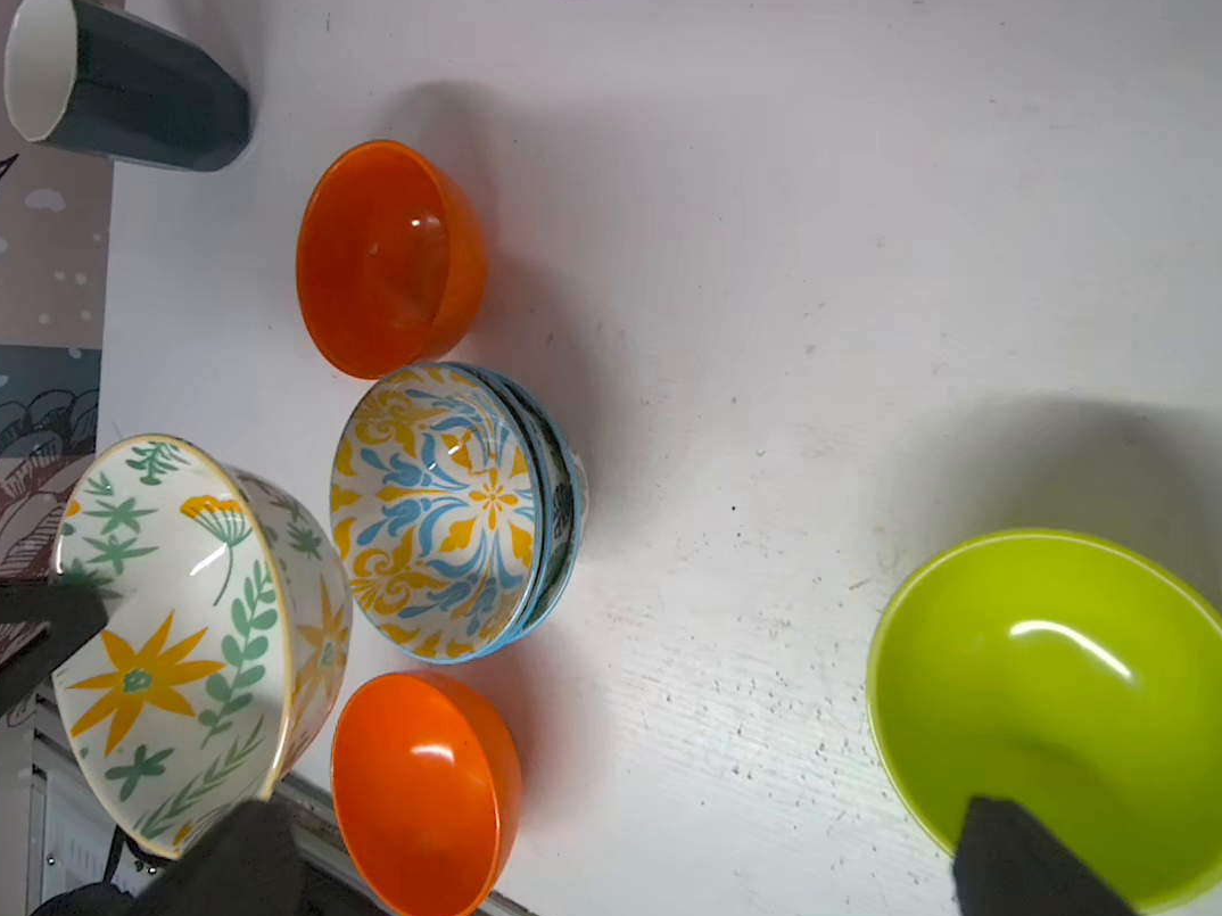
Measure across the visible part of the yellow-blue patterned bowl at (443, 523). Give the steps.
Real span ≈ 12.1 cm
Edge pixels: (403, 369), (479, 655)
Span in the image = √((479 - 403)² + (655 - 369)²) = 296 px
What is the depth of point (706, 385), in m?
0.351
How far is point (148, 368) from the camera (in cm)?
56.1
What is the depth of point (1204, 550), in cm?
26.4
